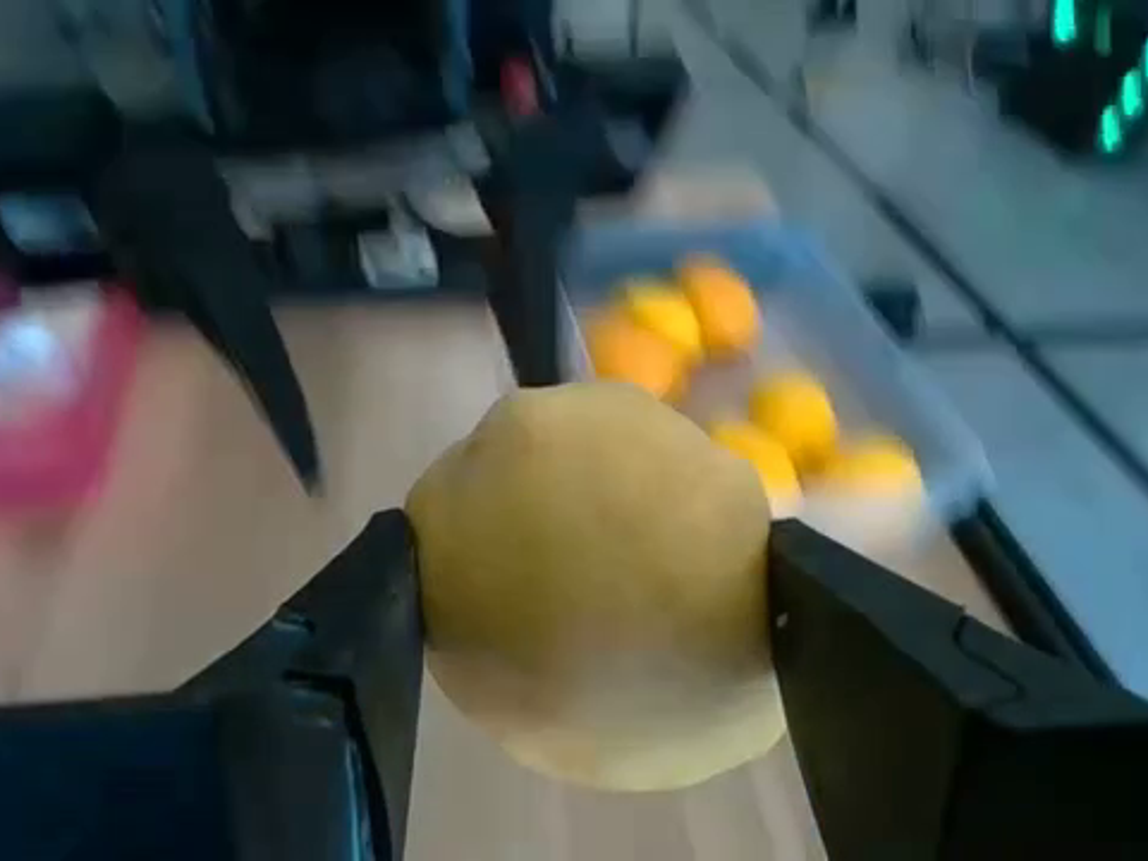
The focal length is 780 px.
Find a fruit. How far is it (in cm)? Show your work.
Pixel: (591, 515)
Opposite edges: (579, 383), (607, 789)
Apparent size = √((607 - 579)² + (789 - 383)²) = 407 px
True size ≈ 5.2 cm
Depth = focal length × true size / apparent size = 780 × 5.2 / 407 = 10.0 cm
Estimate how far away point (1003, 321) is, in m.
2.135
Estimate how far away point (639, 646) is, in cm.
9.1
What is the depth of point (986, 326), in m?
2.114
